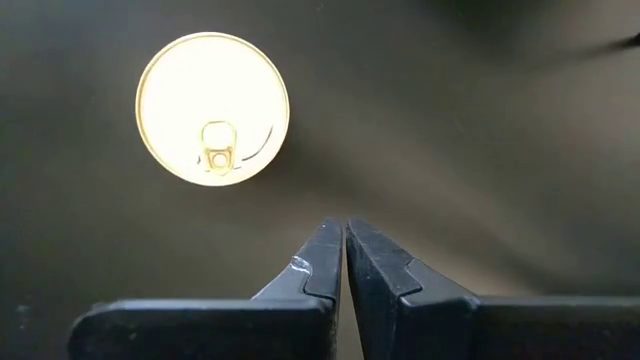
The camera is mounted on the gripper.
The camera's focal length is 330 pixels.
<question>Quick one: depth of pixel (205, 160) in mm? Number only.</question>
<answer>193</answer>
<question>depth from camera for pixel (589, 282)
Use mm. Number only.</question>
<answer>279</answer>
<question>Is pixel (89, 288) nearer to the camera than pixel (612, 294), or the other way round?</question>
<answer>pixel (89, 288)</answer>
<question>Would pixel (386, 92) be more than 100 mm from the camera in this shot?</question>
<answer>yes</answer>
<question>What's the distance from my viewpoint to pixel (111, 104) in mm? Number only.</question>
<answer>226</answer>
<question>Depth estimate for pixel (574, 55), please. Use mm. Number only.</question>
<answer>258</answer>
